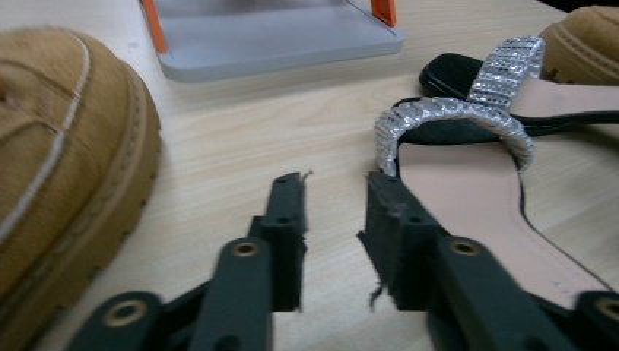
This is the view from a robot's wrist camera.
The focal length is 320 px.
At what distance from the camera does the point at [574, 106] appear? 24.4 cm
At what distance from the camera does the tan boot at [66, 146] appear? 11.2 cm
